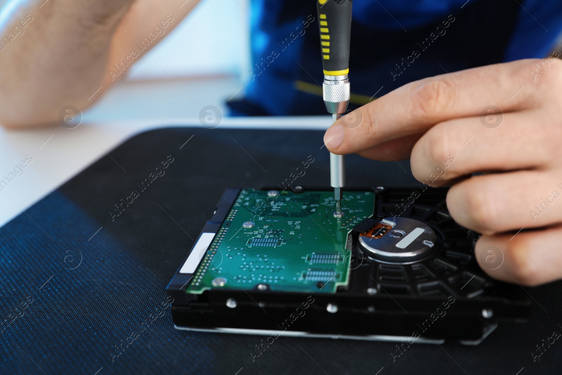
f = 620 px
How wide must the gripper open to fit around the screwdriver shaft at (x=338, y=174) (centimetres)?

Roughly 0.7 centimetres.

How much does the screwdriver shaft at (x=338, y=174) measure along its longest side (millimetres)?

close to 46 millimetres

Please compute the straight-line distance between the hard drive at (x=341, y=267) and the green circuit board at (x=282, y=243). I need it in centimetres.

roughly 3.2 centimetres

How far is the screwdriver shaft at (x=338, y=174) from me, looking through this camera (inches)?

Close to 10.9 inches.

